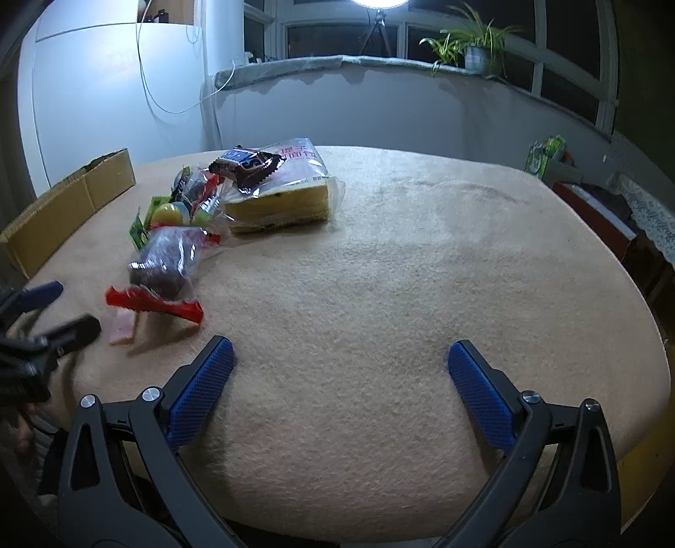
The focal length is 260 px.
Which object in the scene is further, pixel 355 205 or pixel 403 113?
pixel 403 113

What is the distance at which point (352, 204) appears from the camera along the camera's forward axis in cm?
22.3

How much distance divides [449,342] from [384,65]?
78.2cm

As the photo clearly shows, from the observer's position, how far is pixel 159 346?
0.108 meters

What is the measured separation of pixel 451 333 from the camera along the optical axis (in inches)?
4.68

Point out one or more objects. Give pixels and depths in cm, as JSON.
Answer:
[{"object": "bagged yellow cake", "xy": [287, 198], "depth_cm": 18.0}]

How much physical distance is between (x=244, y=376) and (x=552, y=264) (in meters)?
0.228

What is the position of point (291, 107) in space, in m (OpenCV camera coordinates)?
(-0.147, -0.497, 0.691)

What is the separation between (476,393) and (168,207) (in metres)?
0.217

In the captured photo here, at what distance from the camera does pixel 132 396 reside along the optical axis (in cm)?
8.4

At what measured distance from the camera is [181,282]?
0.123m

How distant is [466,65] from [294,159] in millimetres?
755

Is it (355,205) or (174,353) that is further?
(355,205)

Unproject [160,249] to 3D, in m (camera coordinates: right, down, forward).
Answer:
(-0.100, -0.010, 0.122)

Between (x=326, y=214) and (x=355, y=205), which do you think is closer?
(x=326, y=214)

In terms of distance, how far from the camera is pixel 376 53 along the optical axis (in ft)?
2.005

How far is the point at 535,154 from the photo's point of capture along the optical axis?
24.53 inches

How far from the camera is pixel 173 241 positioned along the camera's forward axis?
0.421 feet
